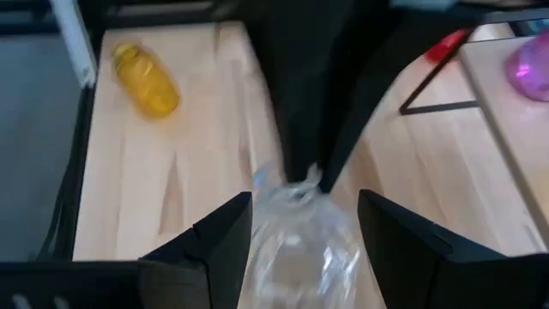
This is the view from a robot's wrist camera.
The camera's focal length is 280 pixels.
From the camera's view, to sweep the pink vase located at [527, 64] away from the gripper, do you sweep to the right?
yes

Pushed sideways the long way to the frame's border, which border does the pink vase located at [527, 64] hit, right or left?
left

